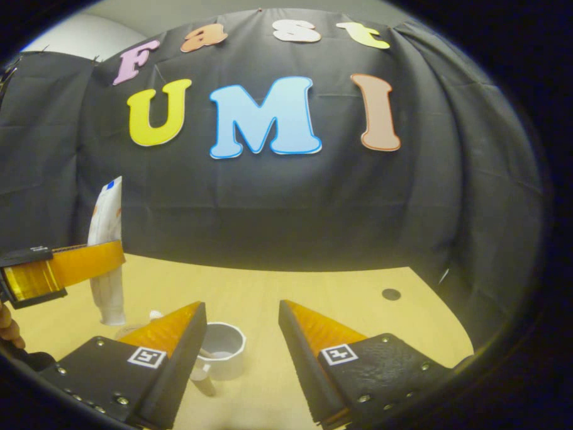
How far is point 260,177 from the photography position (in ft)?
2.069

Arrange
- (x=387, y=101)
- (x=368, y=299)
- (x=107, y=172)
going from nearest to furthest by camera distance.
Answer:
(x=368, y=299) < (x=387, y=101) < (x=107, y=172)

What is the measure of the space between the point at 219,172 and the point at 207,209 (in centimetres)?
15.1

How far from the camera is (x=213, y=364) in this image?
0.563 ft

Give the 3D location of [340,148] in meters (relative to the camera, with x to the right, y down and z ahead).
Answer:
(0.179, -0.232, 0.595)

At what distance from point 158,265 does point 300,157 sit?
0.593 metres

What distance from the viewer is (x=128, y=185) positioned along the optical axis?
64.0cm

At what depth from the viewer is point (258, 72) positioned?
1.835ft

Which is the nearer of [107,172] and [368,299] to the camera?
[368,299]

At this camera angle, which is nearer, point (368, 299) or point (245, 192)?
point (368, 299)

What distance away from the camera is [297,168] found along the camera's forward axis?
61.9cm

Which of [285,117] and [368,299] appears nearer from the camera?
[368,299]

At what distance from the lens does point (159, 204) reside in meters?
0.655

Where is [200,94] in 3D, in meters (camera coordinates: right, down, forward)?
(-0.287, -0.516, 0.581)

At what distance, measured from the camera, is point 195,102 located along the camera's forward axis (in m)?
0.586

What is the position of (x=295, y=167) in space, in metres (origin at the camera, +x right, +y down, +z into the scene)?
(0.032, -0.168, 0.619)

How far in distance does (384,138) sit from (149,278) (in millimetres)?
874

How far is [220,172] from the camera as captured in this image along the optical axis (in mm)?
633

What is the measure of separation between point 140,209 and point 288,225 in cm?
58.8

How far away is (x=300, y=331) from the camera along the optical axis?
0.099 metres

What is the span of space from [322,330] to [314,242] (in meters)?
0.570

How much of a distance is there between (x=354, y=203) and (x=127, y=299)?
2.339ft

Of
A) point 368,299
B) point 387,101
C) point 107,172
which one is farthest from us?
point 107,172
